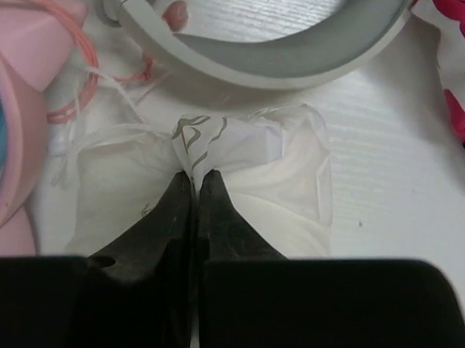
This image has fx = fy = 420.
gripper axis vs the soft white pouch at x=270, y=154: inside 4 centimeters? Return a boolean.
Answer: true
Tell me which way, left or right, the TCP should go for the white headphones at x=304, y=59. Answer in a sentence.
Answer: Relative to the gripper, the white headphones at x=304, y=59 is on the right.
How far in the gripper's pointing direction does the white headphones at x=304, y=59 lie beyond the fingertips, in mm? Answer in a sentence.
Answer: Measured along the approach axis, the fingertips are short of the white headphones at x=304, y=59 by 80 millimeters.
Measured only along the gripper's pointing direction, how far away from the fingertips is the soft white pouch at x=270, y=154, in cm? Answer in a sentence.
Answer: For the fingertips to be even with the soft white pouch at x=270, y=154, the arm must advance 1.5 centimeters.
